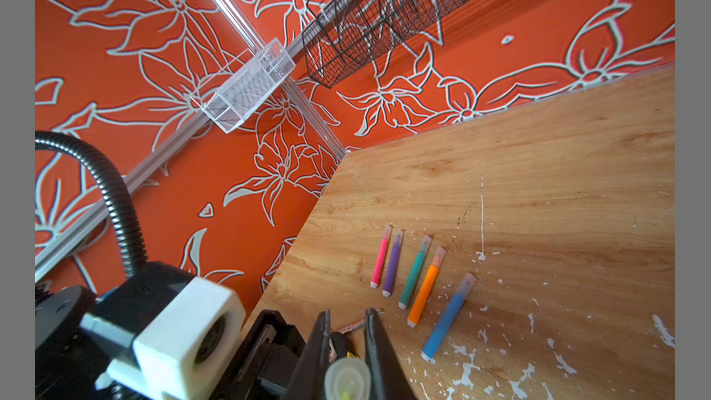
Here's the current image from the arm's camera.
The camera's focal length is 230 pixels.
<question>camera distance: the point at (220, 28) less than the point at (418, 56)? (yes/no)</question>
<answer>no</answer>
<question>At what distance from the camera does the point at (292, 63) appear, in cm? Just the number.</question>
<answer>67.5</answer>
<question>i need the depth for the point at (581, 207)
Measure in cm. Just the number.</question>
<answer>33.3</answer>
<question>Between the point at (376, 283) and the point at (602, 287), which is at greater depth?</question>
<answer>point at (376, 283)</answer>
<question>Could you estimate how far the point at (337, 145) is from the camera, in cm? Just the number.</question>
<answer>93.8</answer>
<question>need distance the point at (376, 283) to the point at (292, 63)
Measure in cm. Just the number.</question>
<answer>63.3</answer>
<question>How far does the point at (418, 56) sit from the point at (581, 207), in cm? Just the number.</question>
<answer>45.0</answer>
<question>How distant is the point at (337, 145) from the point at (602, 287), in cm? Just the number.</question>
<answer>81.7</answer>
